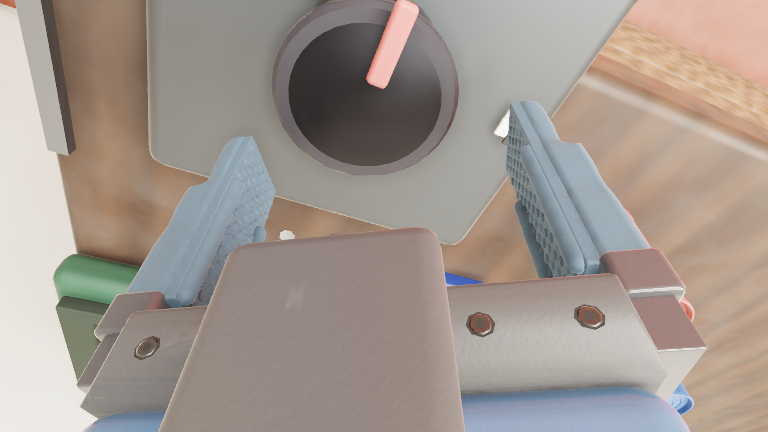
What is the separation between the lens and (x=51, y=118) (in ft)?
0.657

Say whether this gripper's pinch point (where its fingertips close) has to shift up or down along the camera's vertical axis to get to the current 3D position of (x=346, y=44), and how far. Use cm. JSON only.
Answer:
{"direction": "up", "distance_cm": 3.5}

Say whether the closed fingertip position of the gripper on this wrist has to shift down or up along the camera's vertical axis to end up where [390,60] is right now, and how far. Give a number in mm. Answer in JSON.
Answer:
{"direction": "up", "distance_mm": 28}

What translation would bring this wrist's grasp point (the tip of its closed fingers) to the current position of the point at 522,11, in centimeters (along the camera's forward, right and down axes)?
(1.4, 5.9, -6.1)

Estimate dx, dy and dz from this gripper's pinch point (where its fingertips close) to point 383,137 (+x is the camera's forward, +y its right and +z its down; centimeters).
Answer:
(0.7, 0.0, -0.7)

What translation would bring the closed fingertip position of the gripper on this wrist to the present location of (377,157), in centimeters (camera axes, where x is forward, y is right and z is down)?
(1.6, -0.2, 0.0)

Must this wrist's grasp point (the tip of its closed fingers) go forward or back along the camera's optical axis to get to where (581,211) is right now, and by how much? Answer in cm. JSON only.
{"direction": "back", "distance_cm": 5.9}

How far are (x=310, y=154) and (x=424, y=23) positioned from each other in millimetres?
70

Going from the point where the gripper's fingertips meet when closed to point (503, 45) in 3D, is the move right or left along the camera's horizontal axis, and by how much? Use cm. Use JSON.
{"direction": "right", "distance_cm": 5.4}

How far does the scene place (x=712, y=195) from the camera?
274 mm

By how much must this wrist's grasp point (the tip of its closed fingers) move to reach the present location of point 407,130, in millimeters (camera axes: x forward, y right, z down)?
(6, 10, -9)

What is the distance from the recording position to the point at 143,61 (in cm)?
21.6

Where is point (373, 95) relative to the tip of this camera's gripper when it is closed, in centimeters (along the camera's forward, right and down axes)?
(-0.5, -0.3, -2.0)

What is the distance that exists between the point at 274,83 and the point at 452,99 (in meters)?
0.069

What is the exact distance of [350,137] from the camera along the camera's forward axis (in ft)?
0.537

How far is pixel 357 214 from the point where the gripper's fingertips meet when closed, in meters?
0.097

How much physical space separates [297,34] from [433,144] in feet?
0.223

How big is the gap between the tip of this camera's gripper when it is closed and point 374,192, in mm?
81

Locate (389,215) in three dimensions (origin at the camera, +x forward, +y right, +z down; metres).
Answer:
(0.249, 0.003, 0.000)

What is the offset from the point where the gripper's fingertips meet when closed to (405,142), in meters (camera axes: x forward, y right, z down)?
(0.011, 0.010, -0.005)
